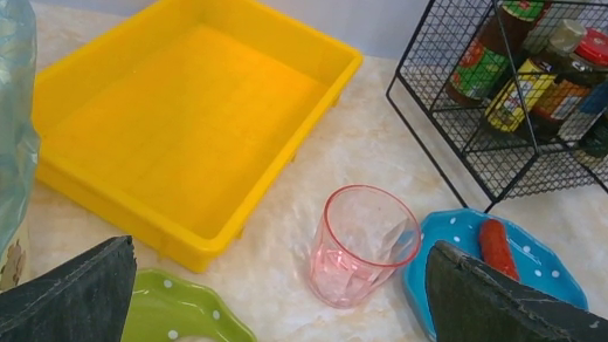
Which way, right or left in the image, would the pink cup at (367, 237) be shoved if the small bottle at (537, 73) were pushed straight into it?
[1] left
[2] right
[1]
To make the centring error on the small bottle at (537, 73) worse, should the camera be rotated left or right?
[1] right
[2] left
[2]
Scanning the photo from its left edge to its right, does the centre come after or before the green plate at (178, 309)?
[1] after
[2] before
[1]
